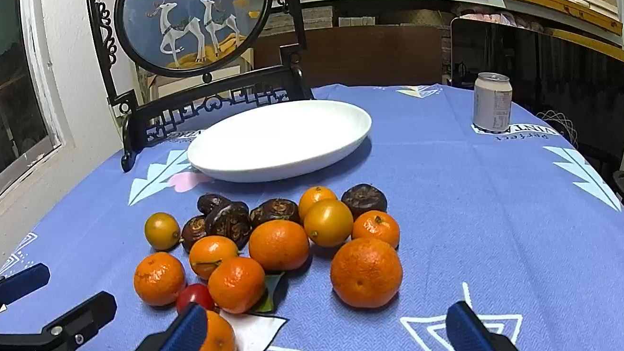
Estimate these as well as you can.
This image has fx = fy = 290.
From the camera's viewpoint, on which side of the large orange at (x=366, y=268) is the red cherry tomato at (x=197, y=294) located: left or right? -> left
Suppose another picture is butted against this photo's right edge. Is the drink can at (x=493, y=92) nearer that shared border than the opposite edge? -> yes
Which wording, closer to or farther from, turns 'the large orange at (x=366, y=268) is ___ the lens than the drink can at (x=493, y=92)' into a correct statement? -> closer to
In a re-render with exponential distance fog, which would show stronger contrast, the drink can at (x=493, y=92) or the large orange at (x=366, y=268)? -> the large orange
Would pushing the drink can at (x=493, y=92) to the left, as seen from the camera, move it toward the red cherry tomato at (x=197, y=294)? -> yes
